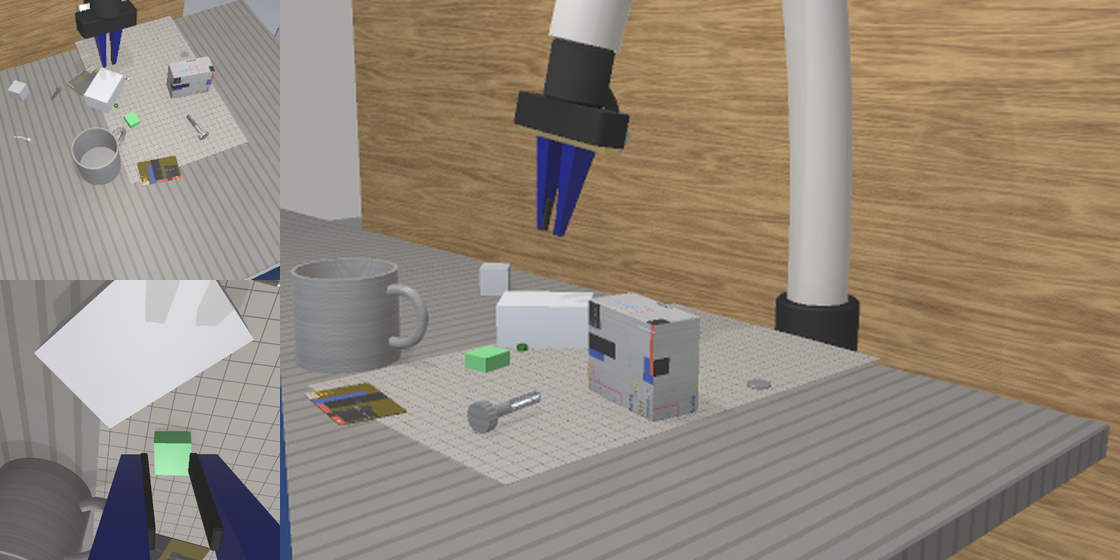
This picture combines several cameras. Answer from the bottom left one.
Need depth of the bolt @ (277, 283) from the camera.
Roughly 16.7 centimetres.
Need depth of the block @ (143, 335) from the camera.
Roughly 14.8 centimetres.
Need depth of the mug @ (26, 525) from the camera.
Roughly 20.9 centimetres.
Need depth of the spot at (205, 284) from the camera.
Roughly 13.4 centimetres.
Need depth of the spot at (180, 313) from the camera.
Roughly 14.1 centimetres.
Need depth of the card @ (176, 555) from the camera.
Roughly 31.8 centimetres.
